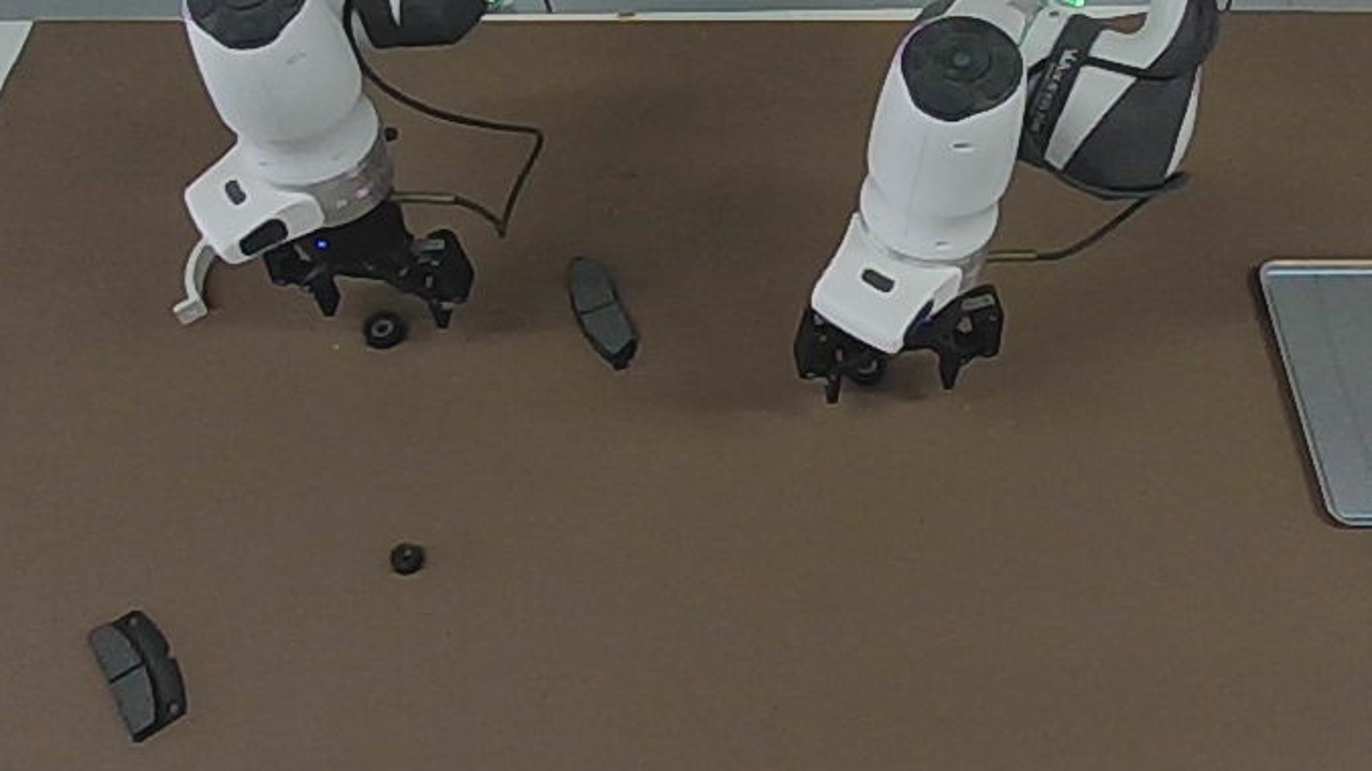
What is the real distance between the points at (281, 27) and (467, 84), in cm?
48.2
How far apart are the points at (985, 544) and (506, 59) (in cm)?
65.0
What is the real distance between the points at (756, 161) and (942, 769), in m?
0.546
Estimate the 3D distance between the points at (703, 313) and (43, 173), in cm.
61.1
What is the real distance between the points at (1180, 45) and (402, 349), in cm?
64.4
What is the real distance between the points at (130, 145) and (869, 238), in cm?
74.6
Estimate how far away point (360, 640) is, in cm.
87.5
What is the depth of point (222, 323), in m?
1.024
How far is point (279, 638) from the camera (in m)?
0.873
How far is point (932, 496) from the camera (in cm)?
94.5
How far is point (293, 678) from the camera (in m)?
0.856
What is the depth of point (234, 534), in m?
0.918
